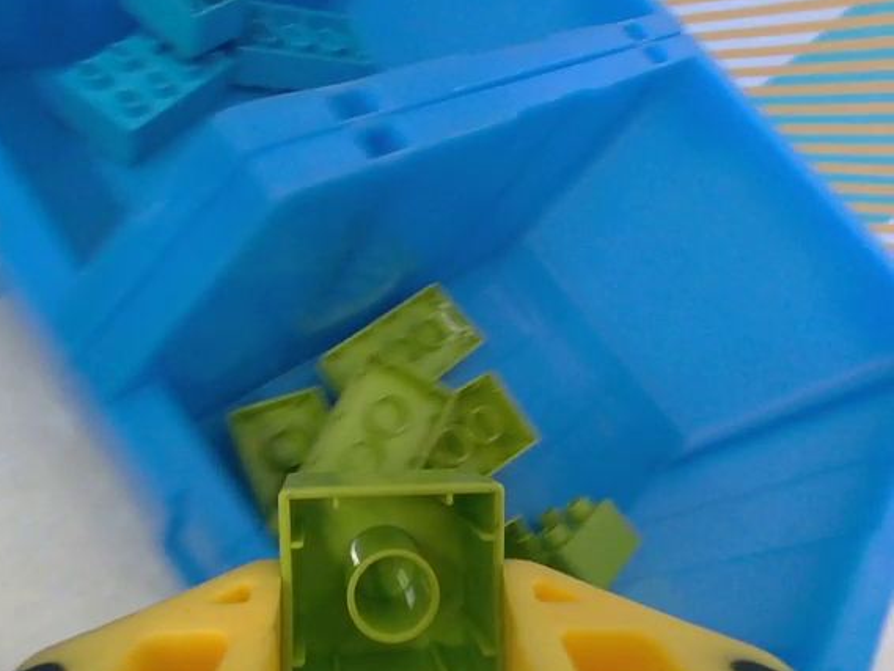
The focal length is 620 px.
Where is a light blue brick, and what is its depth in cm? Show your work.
Position in the image: (194, 18)
Endpoints: (139, 22), (244, 22)
Size in pixels = 244 − 139 = 105 px
Real size ≈ 3.9 cm
Depth = focal length × real size / size in pixels = 620 × 3.9 / 105 = 23.0 cm
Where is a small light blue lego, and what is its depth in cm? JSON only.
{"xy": [291, 47], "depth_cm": 27.2}
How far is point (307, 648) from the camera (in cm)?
9.1
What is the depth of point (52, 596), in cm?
16.7
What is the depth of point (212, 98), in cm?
25.4
